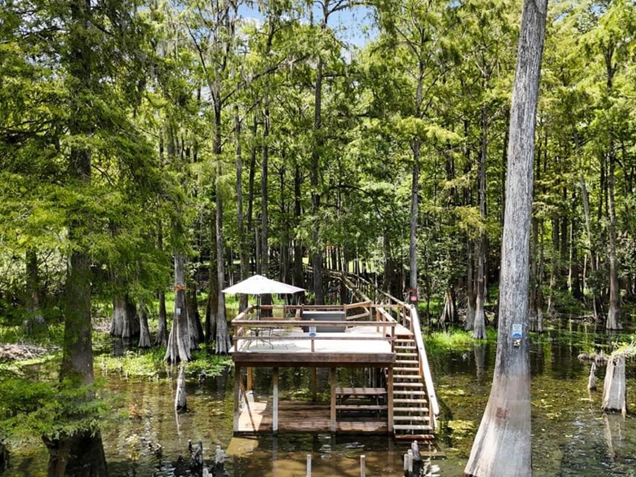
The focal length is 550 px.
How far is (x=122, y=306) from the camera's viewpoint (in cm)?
3297

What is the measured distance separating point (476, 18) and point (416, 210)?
9735mm

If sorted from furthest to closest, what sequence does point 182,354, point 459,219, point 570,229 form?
point 570,229
point 459,219
point 182,354

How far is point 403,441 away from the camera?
14603mm

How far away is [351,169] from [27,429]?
82.7 ft

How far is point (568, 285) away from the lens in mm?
45674

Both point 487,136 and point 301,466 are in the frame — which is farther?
point 487,136

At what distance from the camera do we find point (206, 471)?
1143 centimetres

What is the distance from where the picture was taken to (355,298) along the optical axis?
2628cm

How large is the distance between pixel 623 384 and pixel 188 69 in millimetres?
20889

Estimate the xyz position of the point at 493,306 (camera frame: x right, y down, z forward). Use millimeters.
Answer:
(12682, 4946, 39595)

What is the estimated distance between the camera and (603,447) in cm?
1393

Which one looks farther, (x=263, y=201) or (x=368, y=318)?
(x=263, y=201)

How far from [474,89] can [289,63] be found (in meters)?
10.6

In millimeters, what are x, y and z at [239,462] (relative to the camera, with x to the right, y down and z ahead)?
(-1897, 5435, 13141)

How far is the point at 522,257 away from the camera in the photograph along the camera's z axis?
11.2m

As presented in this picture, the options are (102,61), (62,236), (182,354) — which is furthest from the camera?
(182,354)

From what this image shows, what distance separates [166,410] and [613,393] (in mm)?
14208

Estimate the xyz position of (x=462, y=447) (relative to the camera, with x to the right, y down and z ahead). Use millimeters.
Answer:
(3735, 5394, 14014)

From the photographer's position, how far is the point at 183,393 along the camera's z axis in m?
17.6

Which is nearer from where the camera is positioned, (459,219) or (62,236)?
(62,236)

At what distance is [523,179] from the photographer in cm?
1126

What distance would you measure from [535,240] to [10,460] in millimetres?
31480
